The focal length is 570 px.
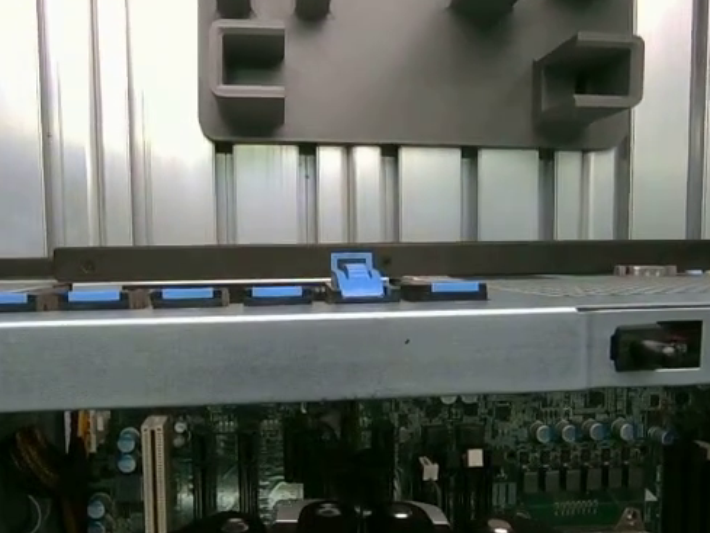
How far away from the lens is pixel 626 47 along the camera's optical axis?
0.836 feet

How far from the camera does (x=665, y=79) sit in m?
0.304

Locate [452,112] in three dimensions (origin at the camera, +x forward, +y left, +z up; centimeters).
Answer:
(28.5, -4.7, 7.5)

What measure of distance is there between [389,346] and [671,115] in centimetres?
26.4

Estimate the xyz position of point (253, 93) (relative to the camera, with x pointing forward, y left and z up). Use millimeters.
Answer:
(233, 41, 70)

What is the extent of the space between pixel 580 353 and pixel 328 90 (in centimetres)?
19.7

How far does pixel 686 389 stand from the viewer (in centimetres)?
28.7

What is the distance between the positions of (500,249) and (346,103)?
3.96 inches

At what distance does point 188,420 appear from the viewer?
0.252 metres

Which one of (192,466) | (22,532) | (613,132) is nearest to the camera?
(22,532)

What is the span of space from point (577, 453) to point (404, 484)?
0.281ft

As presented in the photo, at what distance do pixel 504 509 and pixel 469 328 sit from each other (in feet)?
0.651

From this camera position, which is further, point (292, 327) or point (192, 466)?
point (192, 466)

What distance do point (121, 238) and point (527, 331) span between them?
211 mm

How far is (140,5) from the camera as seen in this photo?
0.880 ft

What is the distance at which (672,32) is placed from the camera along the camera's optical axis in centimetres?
30.4

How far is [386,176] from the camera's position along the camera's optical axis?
0.285 m

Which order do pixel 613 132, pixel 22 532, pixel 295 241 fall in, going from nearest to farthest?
pixel 22 532 < pixel 295 241 < pixel 613 132

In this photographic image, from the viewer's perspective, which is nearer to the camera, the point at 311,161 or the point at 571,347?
the point at 571,347

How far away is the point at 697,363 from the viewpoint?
12.1cm

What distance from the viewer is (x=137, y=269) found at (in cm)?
25.2

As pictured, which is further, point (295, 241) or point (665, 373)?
point (295, 241)

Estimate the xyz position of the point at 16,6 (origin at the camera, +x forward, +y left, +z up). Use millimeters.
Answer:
(260, 158, 121)
